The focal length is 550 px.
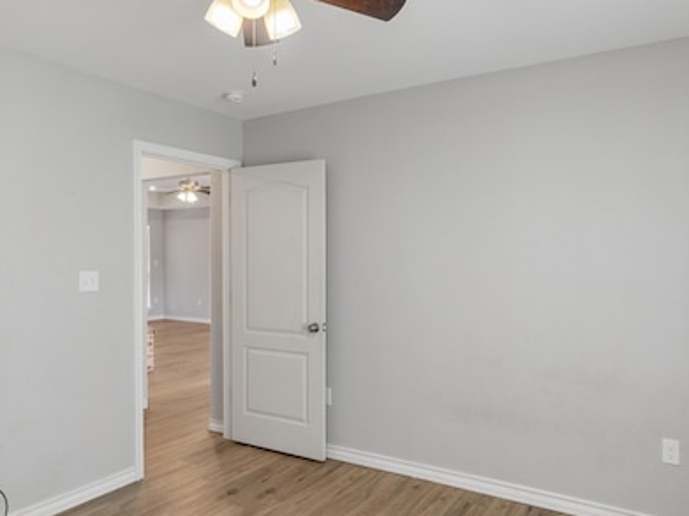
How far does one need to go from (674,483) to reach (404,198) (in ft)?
7.05

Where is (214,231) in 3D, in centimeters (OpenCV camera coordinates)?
(-104, -21, 439)

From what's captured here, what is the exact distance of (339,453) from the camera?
3.77 m

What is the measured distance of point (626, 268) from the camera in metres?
2.84

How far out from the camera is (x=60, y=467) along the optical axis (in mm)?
3039

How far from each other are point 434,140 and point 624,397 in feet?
5.98

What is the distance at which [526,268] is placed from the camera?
3.13 m

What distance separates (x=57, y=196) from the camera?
305 centimetres

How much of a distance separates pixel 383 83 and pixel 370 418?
85.8 inches

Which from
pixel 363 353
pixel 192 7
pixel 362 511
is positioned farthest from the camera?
pixel 363 353

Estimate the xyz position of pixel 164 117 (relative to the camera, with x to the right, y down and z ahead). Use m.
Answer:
(-1.19, -0.93, 3.66)

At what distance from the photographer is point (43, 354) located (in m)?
2.97

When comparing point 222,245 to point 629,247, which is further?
point 222,245

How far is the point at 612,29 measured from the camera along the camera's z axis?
2.63 metres

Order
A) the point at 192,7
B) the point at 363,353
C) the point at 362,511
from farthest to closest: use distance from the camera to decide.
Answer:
the point at 363,353
the point at 362,511
the point at 192,7

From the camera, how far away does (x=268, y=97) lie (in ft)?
12.2

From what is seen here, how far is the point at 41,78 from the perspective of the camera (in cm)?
299

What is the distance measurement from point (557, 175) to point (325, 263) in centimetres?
158

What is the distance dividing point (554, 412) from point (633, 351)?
55 centimetres

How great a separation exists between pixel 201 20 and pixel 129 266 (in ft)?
5.27

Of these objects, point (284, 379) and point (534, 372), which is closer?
point (534, 372)

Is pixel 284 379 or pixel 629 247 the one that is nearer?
pixel 629 247

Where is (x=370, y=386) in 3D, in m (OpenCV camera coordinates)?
(0.18, 0.87, 3.66)
